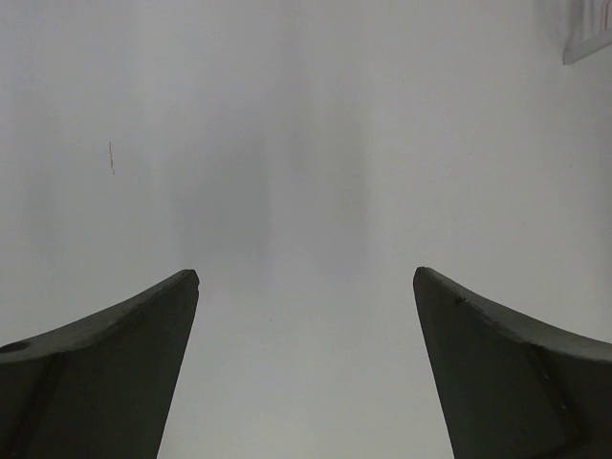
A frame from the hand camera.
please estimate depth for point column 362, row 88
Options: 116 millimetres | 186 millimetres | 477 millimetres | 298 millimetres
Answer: 298 millimetres
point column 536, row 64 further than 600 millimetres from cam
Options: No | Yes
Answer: No
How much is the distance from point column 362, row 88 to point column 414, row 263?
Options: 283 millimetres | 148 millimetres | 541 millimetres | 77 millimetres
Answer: 148 millimetres
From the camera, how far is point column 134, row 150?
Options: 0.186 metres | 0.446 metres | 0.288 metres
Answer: 0.288 metres
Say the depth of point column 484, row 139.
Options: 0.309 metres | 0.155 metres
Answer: 0.309 metres
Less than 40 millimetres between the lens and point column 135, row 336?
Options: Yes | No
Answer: No
